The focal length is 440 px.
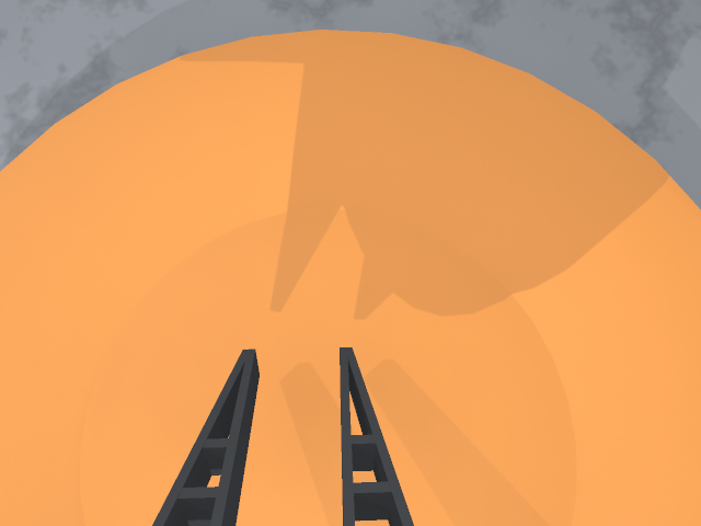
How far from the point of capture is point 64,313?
0.428 feet

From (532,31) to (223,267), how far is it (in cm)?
13.1

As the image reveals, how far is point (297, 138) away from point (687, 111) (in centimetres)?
12.8

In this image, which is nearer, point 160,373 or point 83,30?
point 160,373

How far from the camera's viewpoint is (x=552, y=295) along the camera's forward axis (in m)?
0.130

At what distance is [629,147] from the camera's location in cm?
12.6

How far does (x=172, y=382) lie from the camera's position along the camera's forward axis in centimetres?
13.1

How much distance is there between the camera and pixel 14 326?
12.8cm

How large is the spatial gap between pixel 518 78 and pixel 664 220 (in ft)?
0.189

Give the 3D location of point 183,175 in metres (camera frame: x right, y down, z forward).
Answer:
(-0.051, -0.027, 0.135)

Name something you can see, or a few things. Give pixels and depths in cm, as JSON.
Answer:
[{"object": "plate", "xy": [372, 242], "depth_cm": 13.7}]

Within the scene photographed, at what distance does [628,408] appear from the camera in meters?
0.122

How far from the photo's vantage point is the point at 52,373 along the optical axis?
0.422ft

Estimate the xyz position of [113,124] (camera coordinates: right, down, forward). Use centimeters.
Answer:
(-7.1, -4.2, 13.3)

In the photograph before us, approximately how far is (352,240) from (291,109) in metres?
0.044

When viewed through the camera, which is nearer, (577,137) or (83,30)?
(577,137)

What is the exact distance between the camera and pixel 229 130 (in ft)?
0.445

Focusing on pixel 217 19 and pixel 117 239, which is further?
pixel 217 19
